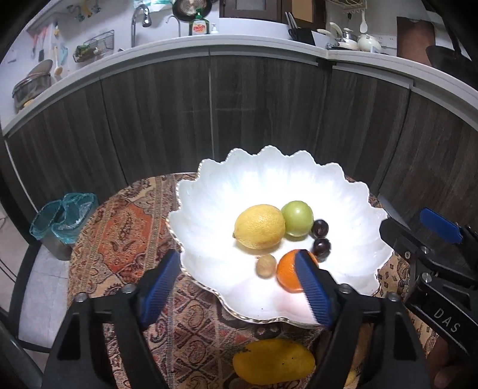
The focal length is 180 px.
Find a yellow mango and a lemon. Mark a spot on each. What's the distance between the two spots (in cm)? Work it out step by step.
Yellow mango: pixel (268, 355), depth ~ 11.4 cm
Lemon: pixel (259, 227), depth ~ 19.9 cm
Gap across the image ~ 10.2 cm
Depth gap = 19.9 - 11.4 = 8.5 cm
Distance = sqrt(gap across the image**2 + depth gap**2) = sqrt(10.2**2 + 8.5**2) = 13.3 cm
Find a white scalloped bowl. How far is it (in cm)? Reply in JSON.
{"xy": [224, 188], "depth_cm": 29.0}
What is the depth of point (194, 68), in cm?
46.7
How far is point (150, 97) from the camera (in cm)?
50.2
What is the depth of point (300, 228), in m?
0.220
